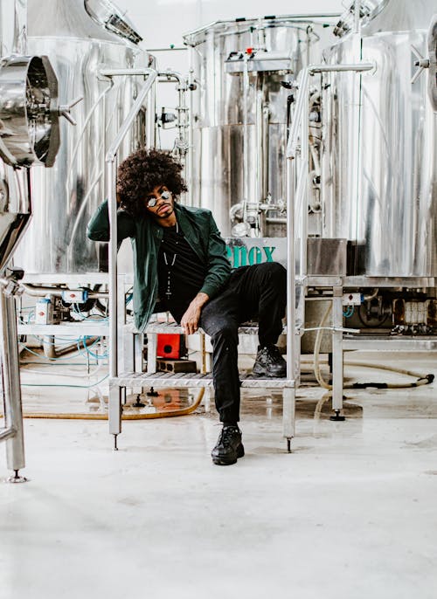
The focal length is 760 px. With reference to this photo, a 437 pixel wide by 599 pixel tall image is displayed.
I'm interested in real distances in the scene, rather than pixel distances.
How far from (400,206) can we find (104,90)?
1.69 metres

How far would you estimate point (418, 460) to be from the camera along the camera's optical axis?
2854 mm

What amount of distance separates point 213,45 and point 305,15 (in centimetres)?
67

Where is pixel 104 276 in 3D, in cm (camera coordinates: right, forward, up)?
(-59, 392, 12)

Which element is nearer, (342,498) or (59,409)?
(342,498)

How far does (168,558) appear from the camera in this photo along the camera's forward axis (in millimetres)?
1861

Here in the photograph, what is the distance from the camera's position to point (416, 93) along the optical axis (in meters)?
3.73

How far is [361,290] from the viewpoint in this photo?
4.23 m

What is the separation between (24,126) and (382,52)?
2284 millimetres

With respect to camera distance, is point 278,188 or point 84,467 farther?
point 278,188

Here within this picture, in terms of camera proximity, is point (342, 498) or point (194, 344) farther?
point (194, 344)

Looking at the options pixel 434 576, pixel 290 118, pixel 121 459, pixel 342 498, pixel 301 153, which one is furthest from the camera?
pixel 290 118

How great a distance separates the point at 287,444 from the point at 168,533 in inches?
40.7

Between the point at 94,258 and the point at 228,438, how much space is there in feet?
5.20

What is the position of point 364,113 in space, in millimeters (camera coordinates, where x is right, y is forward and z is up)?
(737, 3822, 940)

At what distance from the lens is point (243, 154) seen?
16.4 feet

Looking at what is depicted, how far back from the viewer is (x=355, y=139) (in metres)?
3.86

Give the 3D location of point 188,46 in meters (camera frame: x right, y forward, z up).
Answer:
(-0.21, 5.30, 1.78)

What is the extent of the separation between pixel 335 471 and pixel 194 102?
10.6 ft

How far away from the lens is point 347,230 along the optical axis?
154 inches

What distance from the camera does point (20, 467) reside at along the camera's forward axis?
2545 millimetres

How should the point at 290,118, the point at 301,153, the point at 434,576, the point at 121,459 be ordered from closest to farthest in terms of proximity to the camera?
the point at 434,576 < the point at 121,459 < the point at 301,153 < the point at 290,118

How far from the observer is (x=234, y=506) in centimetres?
229
